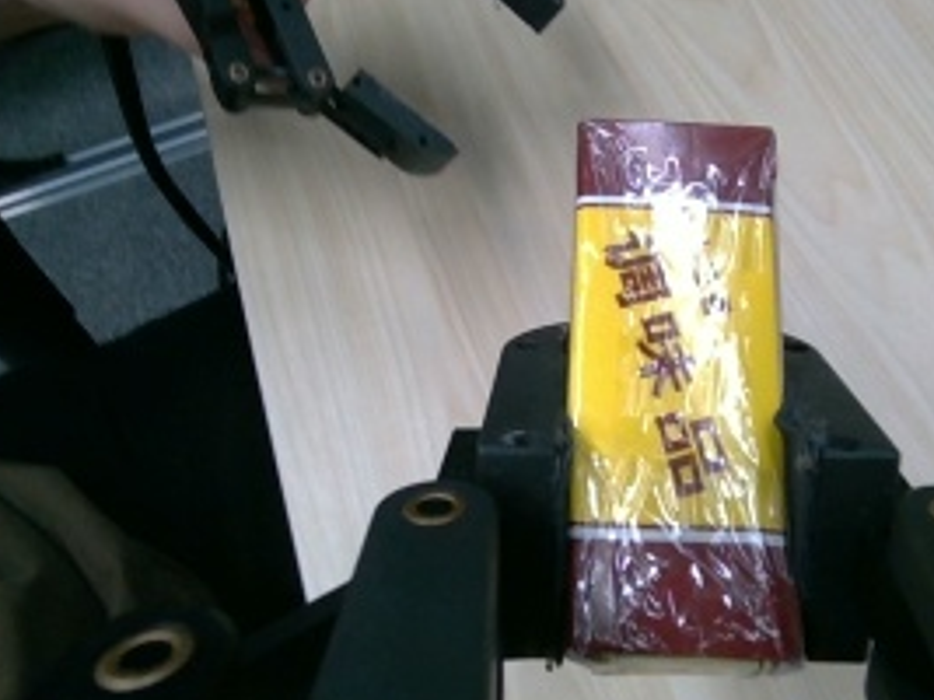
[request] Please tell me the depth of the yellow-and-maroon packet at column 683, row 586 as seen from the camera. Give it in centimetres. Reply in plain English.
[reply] The camera sees the yellow-and-maroon packet at column 683, row 586 at a depth of 7.6 centimetres.
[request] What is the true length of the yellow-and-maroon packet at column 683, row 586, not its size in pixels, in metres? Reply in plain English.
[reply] From one end to the other, the yellow-and-maroon packet at column 683, row 586 is roughly 0.062 metres.
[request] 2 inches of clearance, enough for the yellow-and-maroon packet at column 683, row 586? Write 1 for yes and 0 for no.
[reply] 1
